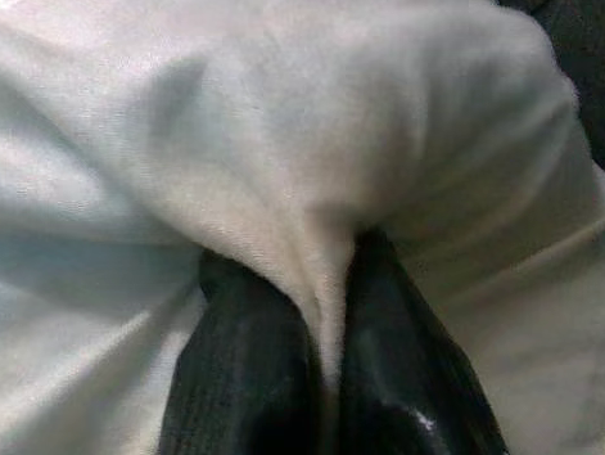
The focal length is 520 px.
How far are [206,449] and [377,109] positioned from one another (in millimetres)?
53

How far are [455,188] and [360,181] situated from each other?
0.03 m

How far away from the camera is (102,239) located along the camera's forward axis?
8.9cm

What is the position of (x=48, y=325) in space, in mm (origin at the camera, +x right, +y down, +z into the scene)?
(-46, 18, 92)

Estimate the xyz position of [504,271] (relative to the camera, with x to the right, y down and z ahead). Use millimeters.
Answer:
(44, 10, 120)

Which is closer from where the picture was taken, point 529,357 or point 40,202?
point 40,202

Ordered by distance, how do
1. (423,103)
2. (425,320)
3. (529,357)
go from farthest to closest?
(529,357), (423,103), (425,320)

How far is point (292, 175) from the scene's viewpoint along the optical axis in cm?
7.5

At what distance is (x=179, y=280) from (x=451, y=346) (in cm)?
4.5

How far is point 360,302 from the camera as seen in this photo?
0.07 meters

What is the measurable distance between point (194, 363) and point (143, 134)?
0.04 m

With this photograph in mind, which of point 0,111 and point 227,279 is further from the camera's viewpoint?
point 0,111

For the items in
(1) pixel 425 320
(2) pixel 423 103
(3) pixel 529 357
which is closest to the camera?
(1) pixel 425 320

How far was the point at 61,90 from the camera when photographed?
86 mm

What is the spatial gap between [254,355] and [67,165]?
0.168 feet

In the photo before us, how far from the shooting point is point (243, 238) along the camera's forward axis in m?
0.07

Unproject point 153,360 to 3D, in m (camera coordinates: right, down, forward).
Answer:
(-0.025, 0.022, 0.087)

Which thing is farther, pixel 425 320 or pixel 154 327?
pixel 154 327

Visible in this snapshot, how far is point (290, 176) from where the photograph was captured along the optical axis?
7.5 centimetres

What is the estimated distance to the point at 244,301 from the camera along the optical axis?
0.07 metres

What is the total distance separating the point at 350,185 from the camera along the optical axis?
0.07 metres

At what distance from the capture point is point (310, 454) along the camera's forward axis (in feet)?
0.21
